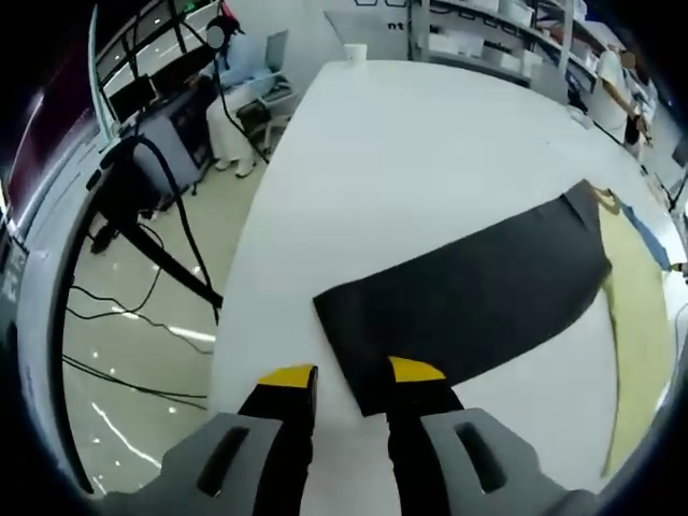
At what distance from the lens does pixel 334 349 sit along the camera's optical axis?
0.141 meters

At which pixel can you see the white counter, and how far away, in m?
(409, 161), 0.241 m

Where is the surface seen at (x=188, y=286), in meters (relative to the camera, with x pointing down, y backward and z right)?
(0.067, -0.434, -0.371)

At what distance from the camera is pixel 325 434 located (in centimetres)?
11.5

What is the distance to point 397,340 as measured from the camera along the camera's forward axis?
0.142 m

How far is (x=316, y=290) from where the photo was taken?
0.556ft

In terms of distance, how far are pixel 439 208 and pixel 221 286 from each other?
46.91 inches

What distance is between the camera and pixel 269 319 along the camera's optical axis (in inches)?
6.28

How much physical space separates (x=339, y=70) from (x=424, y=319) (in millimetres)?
724

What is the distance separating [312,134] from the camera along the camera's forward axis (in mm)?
291

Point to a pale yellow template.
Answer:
(634, 323)

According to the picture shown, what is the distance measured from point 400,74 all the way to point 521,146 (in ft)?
1.337

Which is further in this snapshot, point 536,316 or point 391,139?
point 391,139

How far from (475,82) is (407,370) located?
0.808 metres

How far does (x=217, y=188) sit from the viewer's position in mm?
1532

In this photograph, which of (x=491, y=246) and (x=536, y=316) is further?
(x=491, y=246)

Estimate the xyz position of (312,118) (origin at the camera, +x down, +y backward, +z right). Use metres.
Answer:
(-0.228, -0.323, -0.060)

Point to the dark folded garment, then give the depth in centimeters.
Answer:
(473,296), 15.3 centimeters

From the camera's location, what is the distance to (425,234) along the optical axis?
188 mm

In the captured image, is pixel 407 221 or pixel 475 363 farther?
pixel 407 221
